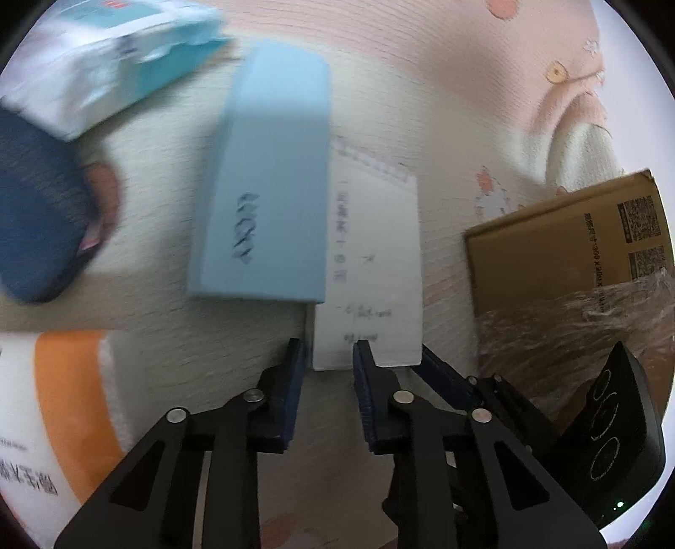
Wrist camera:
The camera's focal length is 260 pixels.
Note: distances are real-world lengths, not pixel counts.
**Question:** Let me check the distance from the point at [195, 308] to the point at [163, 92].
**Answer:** Around 136 millimetres.

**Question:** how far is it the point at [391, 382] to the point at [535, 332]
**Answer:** Around 170 millimetres.

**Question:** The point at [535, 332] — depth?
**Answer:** Around 169 millimetres.

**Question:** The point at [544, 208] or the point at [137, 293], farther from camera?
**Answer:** The point at [544, 208].

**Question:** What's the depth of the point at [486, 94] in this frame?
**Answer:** Around 282 millimetres.

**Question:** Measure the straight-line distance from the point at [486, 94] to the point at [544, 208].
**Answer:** Around 277 millimetres.

